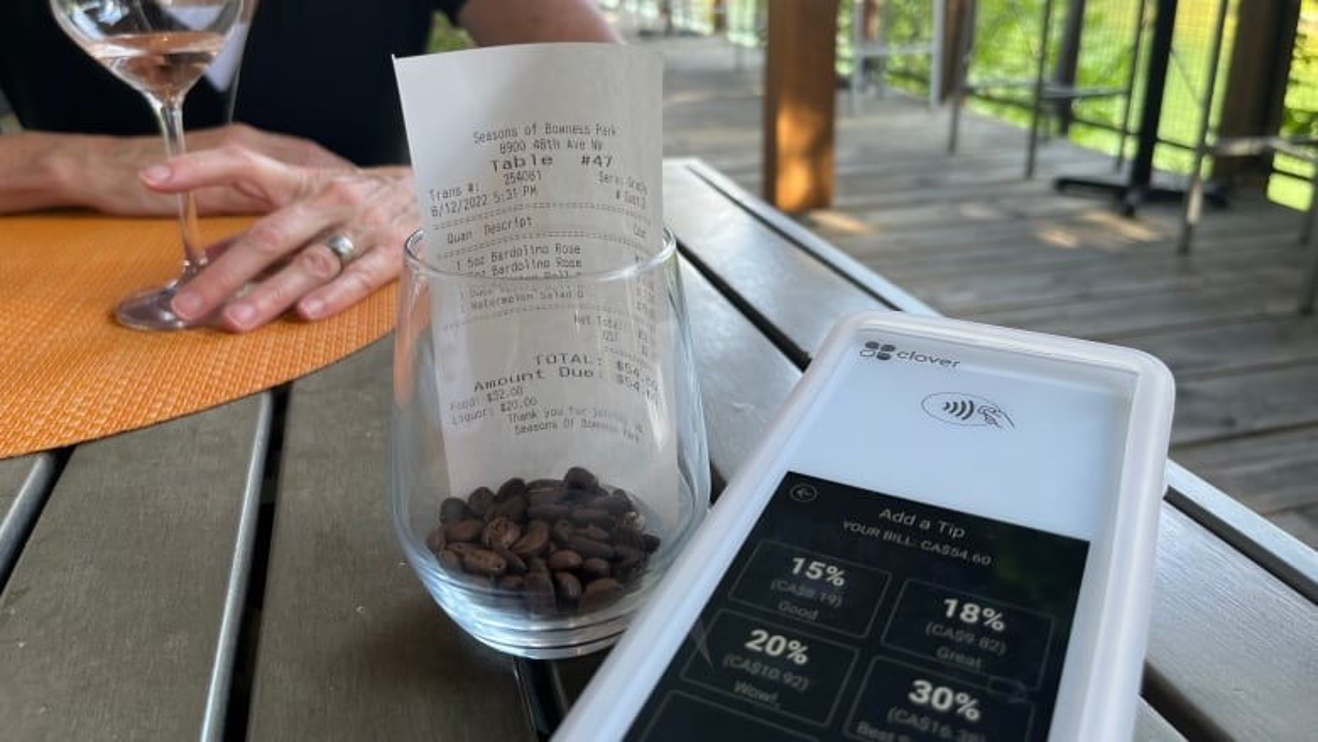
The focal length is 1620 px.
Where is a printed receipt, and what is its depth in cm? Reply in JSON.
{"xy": [544, 220], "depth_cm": 45.7}
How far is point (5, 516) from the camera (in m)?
0.553
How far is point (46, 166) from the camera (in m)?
0.870
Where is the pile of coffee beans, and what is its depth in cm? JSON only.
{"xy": [546, 541], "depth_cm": 44.6}
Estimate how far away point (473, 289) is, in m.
0.440
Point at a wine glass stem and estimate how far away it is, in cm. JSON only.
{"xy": [185, 198], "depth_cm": 71.7}
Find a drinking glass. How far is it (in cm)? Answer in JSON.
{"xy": [546, 435], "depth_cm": 47.3}
